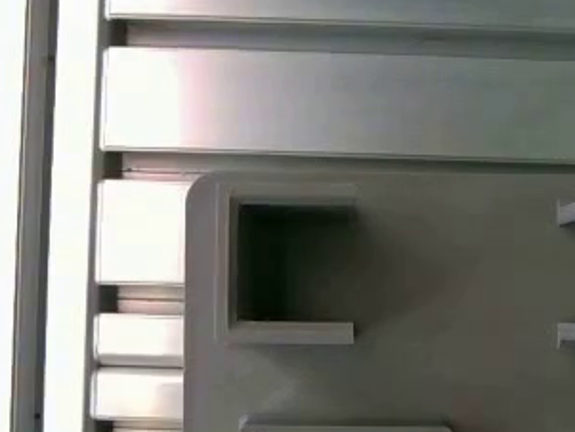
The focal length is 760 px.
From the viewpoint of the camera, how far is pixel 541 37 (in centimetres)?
22.7

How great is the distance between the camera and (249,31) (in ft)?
0.767

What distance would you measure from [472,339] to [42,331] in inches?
5.02

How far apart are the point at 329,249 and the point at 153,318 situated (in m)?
0.056

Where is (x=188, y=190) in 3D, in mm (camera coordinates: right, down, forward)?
(-29, -7, 223)

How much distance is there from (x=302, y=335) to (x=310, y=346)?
0.036m

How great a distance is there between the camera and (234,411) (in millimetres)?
213

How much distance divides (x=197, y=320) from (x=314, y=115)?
6.9 centimetres

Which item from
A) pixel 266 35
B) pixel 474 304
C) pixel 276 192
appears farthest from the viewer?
pixel 266 35

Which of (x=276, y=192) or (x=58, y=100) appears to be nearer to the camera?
(x=276, y=192)

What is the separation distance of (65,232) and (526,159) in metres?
0.138

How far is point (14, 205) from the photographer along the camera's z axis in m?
0.228

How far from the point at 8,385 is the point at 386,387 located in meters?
0.111

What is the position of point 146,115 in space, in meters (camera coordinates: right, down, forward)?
(-0.042, -0.029, 0.230)

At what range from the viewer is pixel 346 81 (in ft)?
0.748

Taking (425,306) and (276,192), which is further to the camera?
(425,306)

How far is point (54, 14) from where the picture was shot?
23.9cm

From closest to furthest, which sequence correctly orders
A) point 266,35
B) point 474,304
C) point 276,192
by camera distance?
point 276,192
point 474,304
point 266,35

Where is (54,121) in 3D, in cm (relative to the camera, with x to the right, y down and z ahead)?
(-6.9, -2.8, 23.2)

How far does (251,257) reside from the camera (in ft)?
0.661

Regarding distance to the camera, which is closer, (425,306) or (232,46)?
(425,306)

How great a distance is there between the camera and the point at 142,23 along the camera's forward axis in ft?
0.777

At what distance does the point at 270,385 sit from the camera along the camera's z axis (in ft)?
0.699
